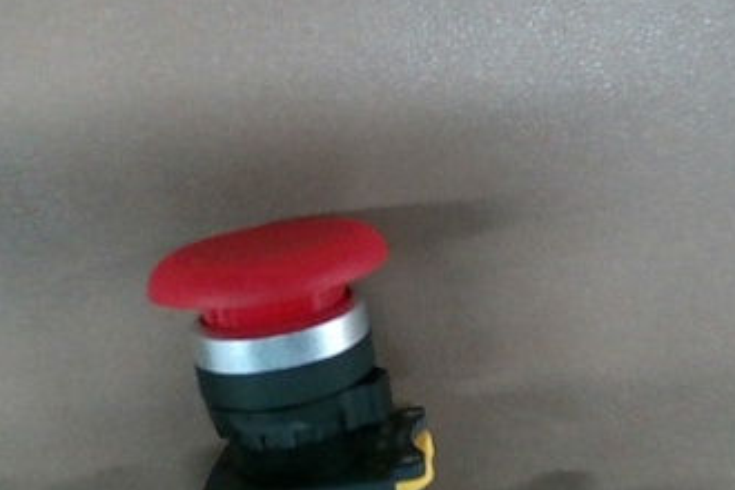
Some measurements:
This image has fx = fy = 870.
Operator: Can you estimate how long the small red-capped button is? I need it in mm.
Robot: 37 millimeters.
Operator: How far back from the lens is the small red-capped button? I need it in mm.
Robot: 136 millimeters.
